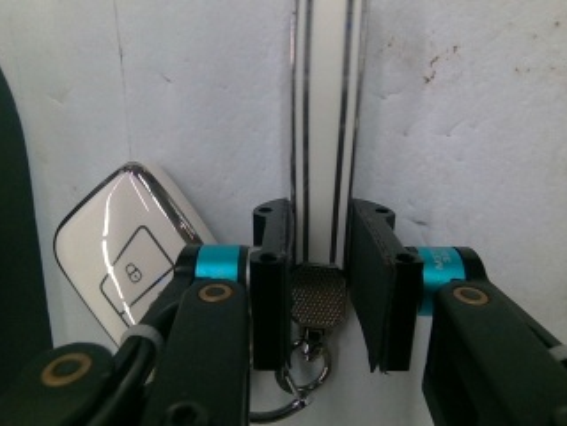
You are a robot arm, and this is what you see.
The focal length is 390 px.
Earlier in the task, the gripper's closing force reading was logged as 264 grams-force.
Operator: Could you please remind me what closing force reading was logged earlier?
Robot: The logged closing force reading was 264 grams-force.
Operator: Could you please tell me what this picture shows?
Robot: A black robotic gripper with teal accents is holding a white and silver strap-like item with metal rings, above a pale surface where a white key fob lies.
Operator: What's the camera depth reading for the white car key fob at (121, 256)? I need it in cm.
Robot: 10.5
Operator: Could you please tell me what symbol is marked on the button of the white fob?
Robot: A padlock symbol
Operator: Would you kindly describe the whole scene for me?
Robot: Two black gripper jaws with teal parts close around a long white item with silver and dark stripes, which ends in a textured metal piece and rings. A white key fob with shiny silver trim lies to the left, partly behind the gripper. The surface beneath is pale, with a few small brown specks near the upper right.
